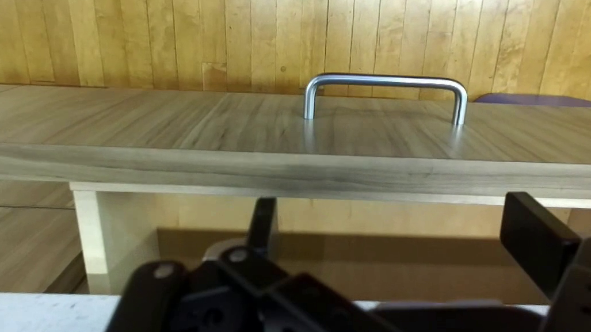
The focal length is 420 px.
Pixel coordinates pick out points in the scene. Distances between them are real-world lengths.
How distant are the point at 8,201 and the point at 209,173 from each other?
29.6cm

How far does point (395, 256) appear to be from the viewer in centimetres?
35.8

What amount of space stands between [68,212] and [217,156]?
243mm

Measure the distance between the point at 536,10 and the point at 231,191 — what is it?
0.98 meters

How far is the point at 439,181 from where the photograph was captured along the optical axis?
218 millimetres

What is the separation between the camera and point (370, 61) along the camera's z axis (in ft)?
3.20

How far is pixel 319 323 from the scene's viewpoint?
8.1 centimetres

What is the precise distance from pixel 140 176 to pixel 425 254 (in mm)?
245

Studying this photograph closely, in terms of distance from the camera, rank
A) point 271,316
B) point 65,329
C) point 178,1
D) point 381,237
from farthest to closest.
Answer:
1. point 178,1
2. point 381,237
3. point 65,329
4. point 271,316

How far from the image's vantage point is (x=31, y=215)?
1.257ft

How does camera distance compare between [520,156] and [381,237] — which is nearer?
[520,156]

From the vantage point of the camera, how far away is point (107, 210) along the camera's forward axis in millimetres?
260

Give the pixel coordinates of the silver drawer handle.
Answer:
(386,81)

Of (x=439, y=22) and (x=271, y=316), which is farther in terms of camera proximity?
(x=439, y=22)

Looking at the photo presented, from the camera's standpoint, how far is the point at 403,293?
368mm

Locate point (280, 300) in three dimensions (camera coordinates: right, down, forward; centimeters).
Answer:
(-0.3, 2.8, 8.9)

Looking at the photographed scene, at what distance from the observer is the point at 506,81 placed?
0.98 metres

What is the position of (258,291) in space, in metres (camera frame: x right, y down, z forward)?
(-0.008, 0.029, 0.096)
